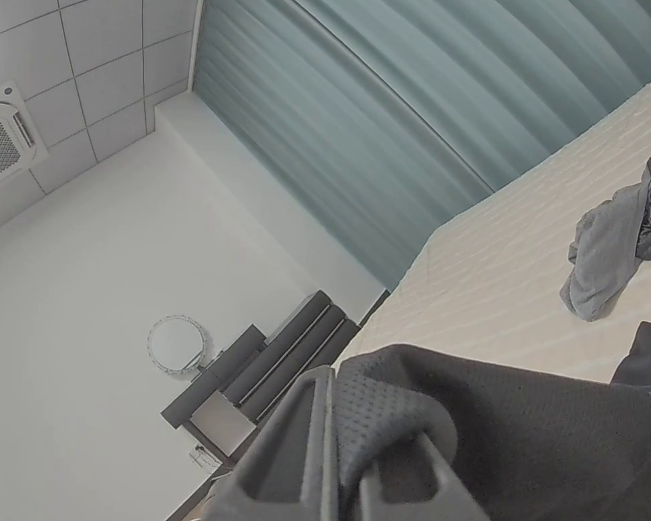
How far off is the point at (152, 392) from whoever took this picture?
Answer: 272.9 cm
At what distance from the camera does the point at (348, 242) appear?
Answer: 318.1 cm
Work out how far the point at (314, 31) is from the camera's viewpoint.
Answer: 185.6 cm
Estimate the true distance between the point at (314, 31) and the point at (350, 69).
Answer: 34.6 cm
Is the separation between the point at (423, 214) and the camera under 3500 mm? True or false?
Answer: true
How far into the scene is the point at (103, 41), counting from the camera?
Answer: 188.6 cm
